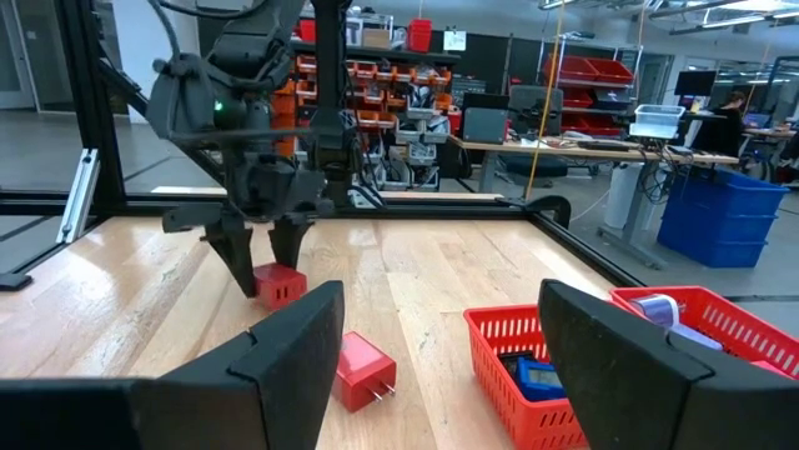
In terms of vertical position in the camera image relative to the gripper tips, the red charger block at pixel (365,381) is further down.
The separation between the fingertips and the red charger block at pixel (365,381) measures 22 cm.
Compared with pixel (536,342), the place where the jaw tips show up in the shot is higher.
